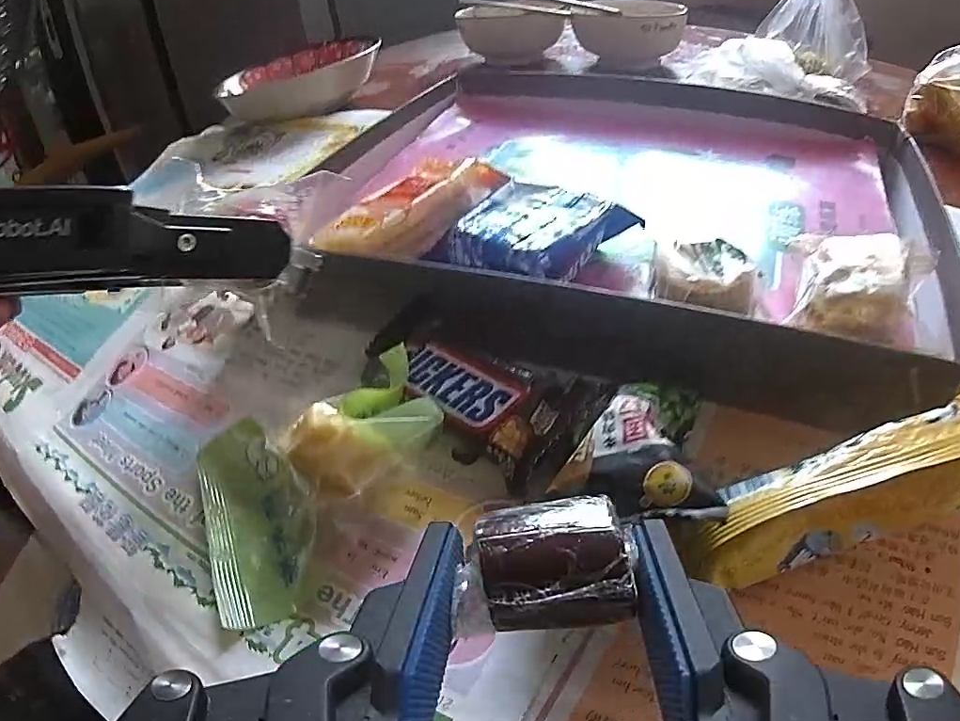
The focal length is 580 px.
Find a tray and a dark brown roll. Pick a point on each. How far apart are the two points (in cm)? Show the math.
Tray: pixel (829, 381), depth ≈ 16.6 cm
Dark brown roll: pixel (553, 564), depth ≈ 10.7 cm
Offset in the image plane ≈ 9.4 cm
Depth offset = 16.6 − 10.7 = 5.9 cm
Total distance = √(offset in the image plane² + depth offset²) = √(9.4² + 5.9²) = 11.1 cm
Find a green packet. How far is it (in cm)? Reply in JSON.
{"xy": [260, 504], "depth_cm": 17.3}
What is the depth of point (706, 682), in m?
0.070
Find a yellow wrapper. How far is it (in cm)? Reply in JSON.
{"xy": [903, 475], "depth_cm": 12.3}
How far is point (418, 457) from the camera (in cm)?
18.7
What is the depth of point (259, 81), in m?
0.488
